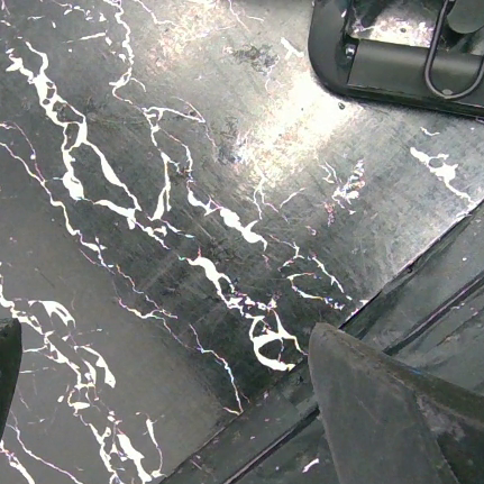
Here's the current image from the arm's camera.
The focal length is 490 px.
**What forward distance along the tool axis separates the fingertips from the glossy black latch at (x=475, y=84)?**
0.129 m

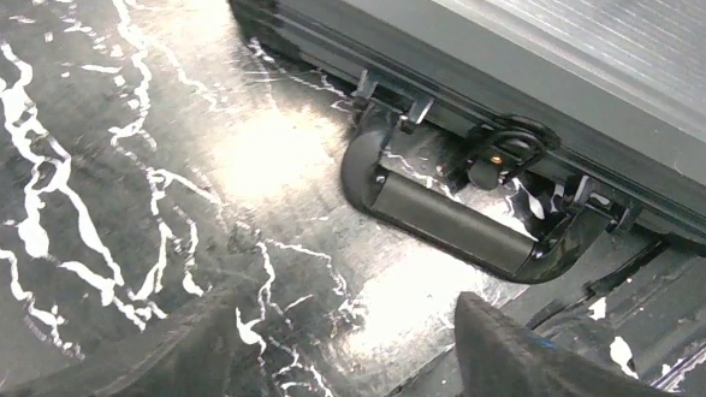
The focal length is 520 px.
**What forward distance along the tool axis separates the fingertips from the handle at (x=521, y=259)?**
0.088 m

